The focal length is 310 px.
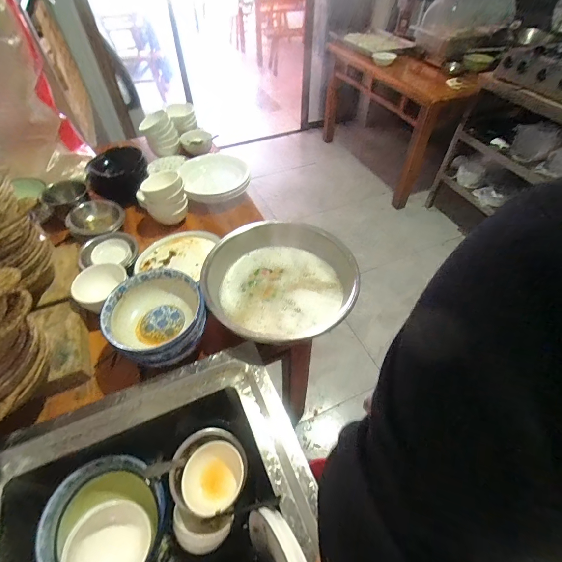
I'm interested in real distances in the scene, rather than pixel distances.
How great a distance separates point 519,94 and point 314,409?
1711 millimetres

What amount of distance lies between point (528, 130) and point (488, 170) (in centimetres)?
23.8

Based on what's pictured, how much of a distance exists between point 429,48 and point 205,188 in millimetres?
1993

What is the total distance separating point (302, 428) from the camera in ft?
4.184

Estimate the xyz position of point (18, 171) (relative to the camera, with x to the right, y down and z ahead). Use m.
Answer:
(-0.900, -0.375, 1.076)

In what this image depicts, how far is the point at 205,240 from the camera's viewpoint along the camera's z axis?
896 mm

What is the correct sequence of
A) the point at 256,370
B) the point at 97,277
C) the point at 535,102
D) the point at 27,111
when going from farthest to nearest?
the point at 535,102
the point at 27,111
the point at 97,277
the point at 256,370

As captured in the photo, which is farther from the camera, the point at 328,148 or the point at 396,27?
the point at 328,148

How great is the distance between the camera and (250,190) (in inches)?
83.83

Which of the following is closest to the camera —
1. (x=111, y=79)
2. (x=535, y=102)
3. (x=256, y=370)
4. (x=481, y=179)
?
(x=256, y=370)

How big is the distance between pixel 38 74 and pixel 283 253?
94.4cm

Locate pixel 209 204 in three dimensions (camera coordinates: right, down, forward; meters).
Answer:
(-0.228, -0.246, 1.003)

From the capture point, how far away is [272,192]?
2.172 metres

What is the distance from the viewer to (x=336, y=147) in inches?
104.58

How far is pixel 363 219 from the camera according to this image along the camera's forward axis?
2137 mm

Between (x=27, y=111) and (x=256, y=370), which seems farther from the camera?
(x=27, y=111)

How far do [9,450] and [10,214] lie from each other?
17.54 inches

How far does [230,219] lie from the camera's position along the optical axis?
3.385 feet

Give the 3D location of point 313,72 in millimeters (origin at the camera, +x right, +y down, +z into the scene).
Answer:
(241, -1538, 2315)

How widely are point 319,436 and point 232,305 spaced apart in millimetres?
822

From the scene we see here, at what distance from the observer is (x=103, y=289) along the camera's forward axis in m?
0.771

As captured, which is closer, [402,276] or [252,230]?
[252,230]

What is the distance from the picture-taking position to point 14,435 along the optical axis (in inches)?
22.30
